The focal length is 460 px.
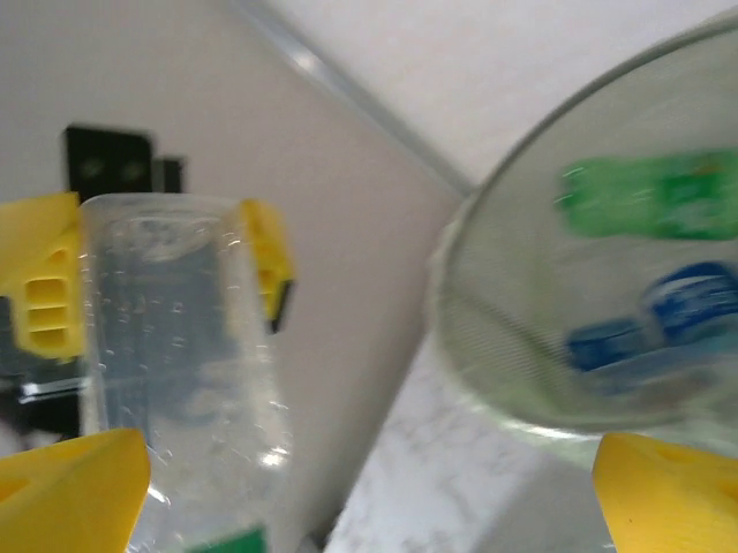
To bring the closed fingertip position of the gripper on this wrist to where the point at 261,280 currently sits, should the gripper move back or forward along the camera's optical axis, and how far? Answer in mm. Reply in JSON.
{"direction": "forward", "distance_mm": 96}

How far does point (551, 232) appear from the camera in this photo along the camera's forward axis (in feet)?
1.27

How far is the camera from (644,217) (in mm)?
307

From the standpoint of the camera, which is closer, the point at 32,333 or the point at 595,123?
the point at 32,333

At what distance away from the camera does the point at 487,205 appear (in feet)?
1.23

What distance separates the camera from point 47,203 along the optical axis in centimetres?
14.4

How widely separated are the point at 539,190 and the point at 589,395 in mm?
167

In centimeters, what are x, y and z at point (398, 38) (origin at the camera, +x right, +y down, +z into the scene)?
(4.4, -35.7, 66.6)

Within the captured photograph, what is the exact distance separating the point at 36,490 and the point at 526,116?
0.74 meters

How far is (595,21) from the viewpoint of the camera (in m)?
0.50

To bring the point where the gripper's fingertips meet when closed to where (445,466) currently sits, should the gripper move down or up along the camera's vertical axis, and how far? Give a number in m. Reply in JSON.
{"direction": "down", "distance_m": 0.223}

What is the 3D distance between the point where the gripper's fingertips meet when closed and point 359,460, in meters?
0.80

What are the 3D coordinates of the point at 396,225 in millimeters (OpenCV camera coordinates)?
(54, -108, 893)

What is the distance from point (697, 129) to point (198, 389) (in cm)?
35.8

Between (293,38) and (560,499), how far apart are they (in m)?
0.78

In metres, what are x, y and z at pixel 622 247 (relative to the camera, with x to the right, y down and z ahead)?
(0.193, -0.025, 0.343)

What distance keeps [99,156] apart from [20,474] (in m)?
0.19

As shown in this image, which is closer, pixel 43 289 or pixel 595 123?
pixel 43 289

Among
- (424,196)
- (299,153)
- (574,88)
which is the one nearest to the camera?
(574,88)

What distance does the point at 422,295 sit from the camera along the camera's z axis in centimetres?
92.1

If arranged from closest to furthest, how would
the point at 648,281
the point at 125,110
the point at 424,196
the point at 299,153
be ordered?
the point at 648,281 < the point at 125,110 < the point at 299,153 < the point at 424,196

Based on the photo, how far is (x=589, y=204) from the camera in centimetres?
32.7

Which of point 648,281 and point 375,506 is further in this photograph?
point 375,506

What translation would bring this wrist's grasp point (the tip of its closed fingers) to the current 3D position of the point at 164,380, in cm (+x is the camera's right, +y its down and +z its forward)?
(-6.2, -0.6, 4.3)

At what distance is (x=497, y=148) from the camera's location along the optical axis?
792mm

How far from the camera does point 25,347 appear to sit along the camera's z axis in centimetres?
15.7
